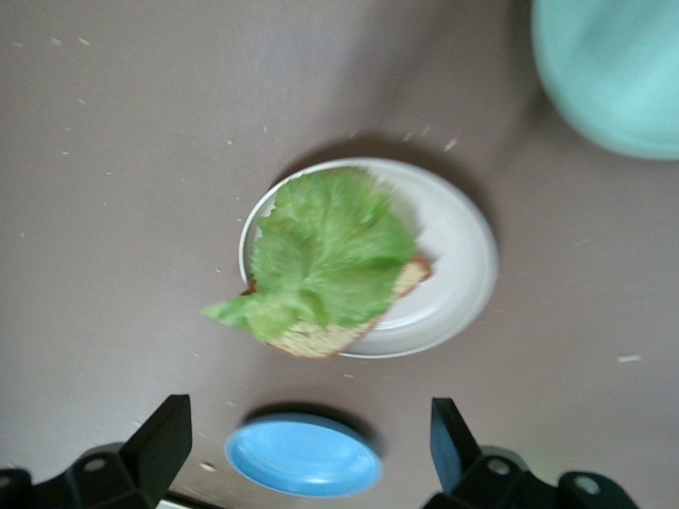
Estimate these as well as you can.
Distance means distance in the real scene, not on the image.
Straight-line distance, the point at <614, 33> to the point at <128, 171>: 33.6 centimeters.
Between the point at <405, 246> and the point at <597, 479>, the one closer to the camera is the point at <597, 479>.
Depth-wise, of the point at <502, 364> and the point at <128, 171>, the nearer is the point at <128, 171>.
